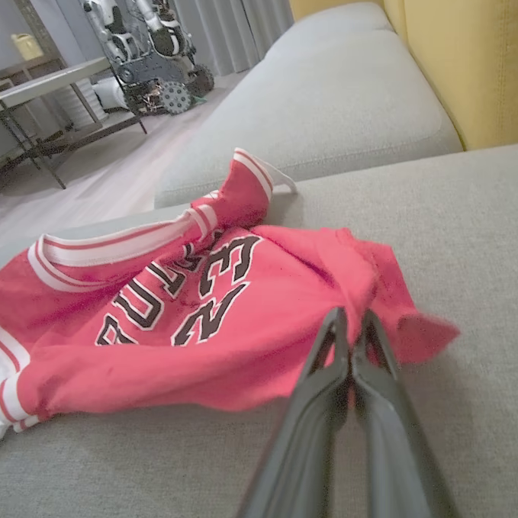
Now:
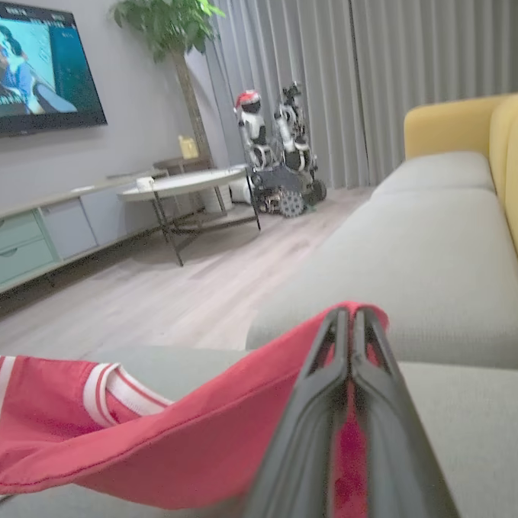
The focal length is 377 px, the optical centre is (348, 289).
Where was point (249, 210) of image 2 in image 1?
[128, 115]
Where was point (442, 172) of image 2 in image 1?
[336, 22]
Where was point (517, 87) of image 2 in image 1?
out of view
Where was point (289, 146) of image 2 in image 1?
[154, 24]
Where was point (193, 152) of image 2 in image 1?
[35, 51]
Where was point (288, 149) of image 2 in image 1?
[154, 28]
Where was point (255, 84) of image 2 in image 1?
out of view
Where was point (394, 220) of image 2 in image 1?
[293, 68]
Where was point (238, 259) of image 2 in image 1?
[129, 167]
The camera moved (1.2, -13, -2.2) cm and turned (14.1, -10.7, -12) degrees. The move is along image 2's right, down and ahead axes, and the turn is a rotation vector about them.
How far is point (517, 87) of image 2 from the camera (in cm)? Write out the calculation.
Same point in image 1: out of view, so can't triangulate
Depth ~ 309.0 cm
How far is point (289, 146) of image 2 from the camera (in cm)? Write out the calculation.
Same point in image 1: (154, 24)
Lens distortion: too large to triangulate
Depth ~ 291.2 cm
